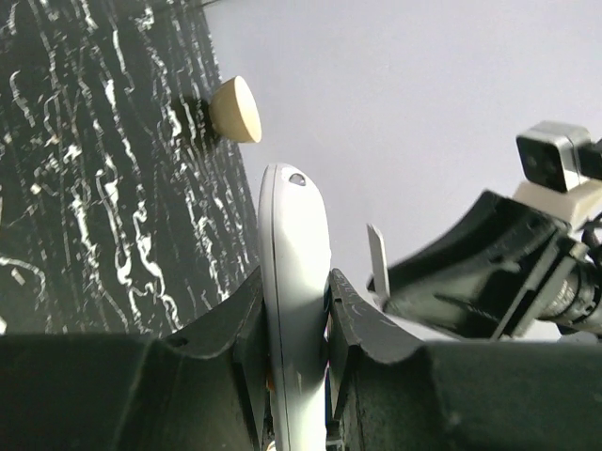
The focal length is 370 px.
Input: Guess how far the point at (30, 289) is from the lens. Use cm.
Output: 23.5 centimetres
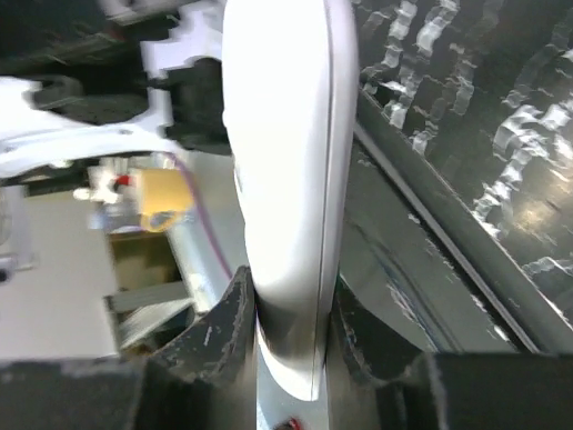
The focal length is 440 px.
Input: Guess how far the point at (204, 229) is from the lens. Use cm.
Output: 82.1 centimetres
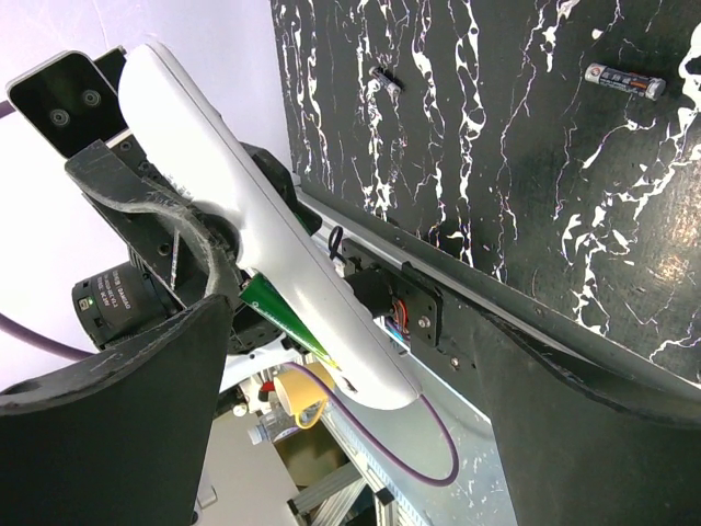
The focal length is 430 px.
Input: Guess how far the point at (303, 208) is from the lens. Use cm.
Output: 17.3 centimetres
